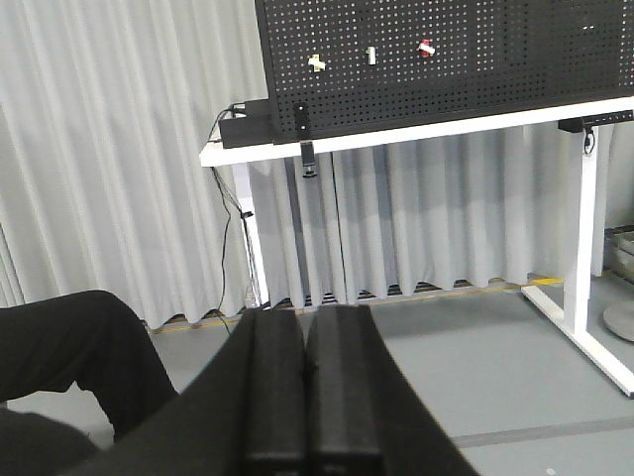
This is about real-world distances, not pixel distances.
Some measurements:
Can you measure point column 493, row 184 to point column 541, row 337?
0.615 m
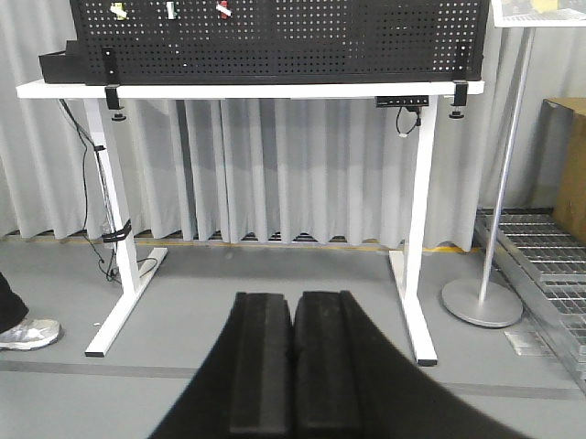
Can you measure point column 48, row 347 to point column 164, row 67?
1.019 m
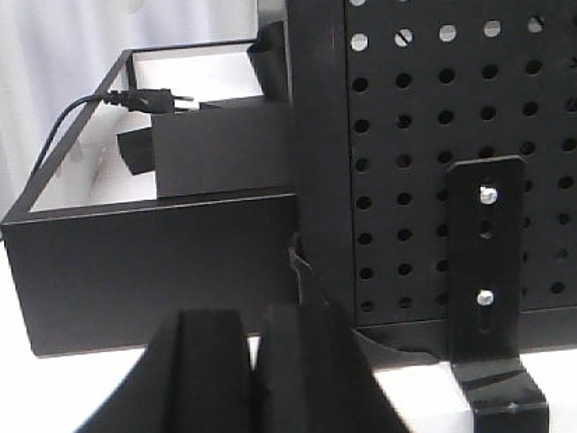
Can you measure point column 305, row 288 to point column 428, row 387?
0.067 m
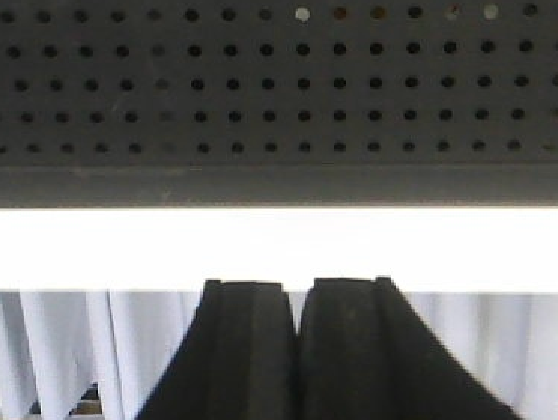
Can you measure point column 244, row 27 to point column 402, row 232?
0.121 m
